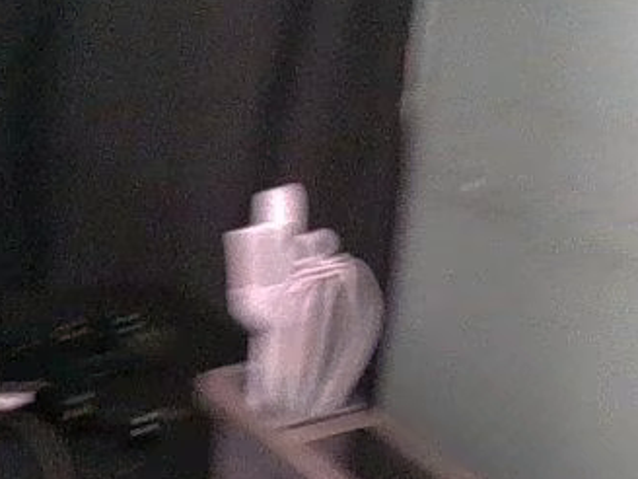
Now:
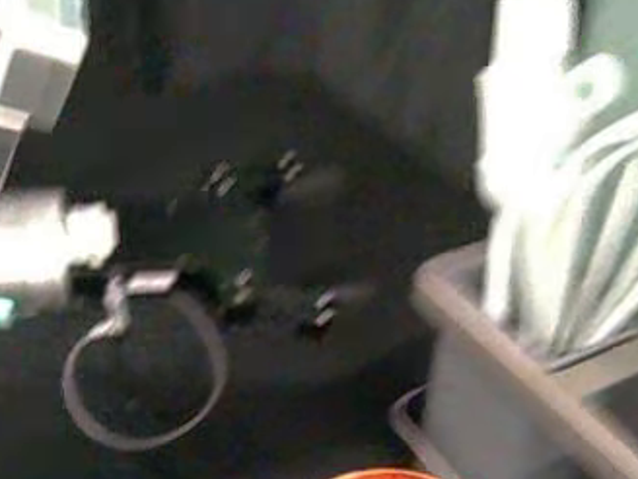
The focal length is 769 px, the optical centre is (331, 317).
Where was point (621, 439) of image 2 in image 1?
[324, 463]
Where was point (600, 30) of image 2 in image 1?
[412, 257]
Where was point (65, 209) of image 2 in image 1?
out of view
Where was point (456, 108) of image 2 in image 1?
hidden
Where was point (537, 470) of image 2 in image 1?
out of view
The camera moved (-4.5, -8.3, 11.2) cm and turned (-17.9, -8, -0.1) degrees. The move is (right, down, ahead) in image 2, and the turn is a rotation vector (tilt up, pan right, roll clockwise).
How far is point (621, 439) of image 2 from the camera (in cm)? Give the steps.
In image 1: (324, 463)
Lens distortion: small
With the camera's turn undone = (324, 463) rotated by (17.9, 8, 0.1) degrees = (432, 220)
Parallax in y = 220 - 439 = -219 px
Pixels from centre = 220 - 317 = -97 px
Depth = (focal length * move down - pixels from centre * move ahead) / parallax = (769 * (-8.3) - (-97) * 11.2) / (-219) = (-6382.7 - (-1086.4)) / (-219) = -5296.3 / (-219) = 24.2 cm
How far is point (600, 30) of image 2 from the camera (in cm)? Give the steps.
In image 1: (412, 257)
Lens distortion: small
With the camera's turn undone = (412, 257) rotated by (17.9, 8, 0.1) degrees = (535, -5)
Parallax in x = 535 - 600 = -65 px
Pixels from centre = 535 - 331 = 204 px
Depth = (focal length * move right - pixels from centre * move ahead) / parallax = (769 * (-4.5) - 204 * 11.2) / (-65) = (-3460.5 - 2284.8) / (-65) = -5745.3 / (-65) = 88.4 cm
